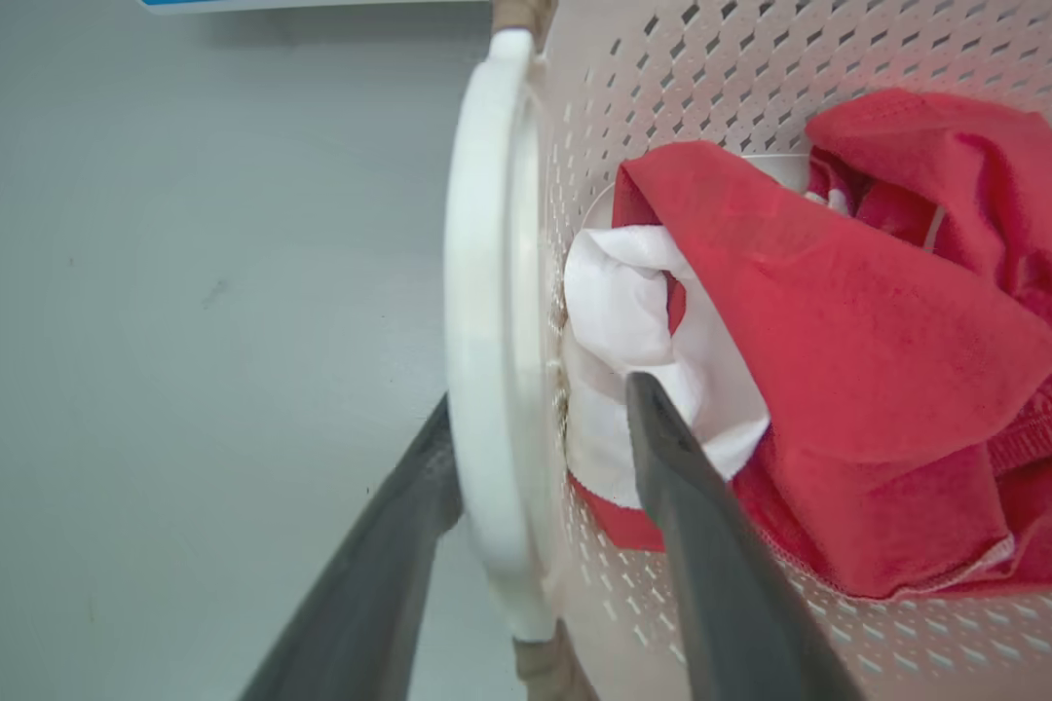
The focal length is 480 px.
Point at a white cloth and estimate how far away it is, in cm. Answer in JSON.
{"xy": [618, 342], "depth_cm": 17.4}
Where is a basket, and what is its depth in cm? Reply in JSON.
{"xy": [653, 74], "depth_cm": 16.1}
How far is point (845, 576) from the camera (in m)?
0.170
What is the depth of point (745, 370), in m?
0.159
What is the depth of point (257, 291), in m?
0.258
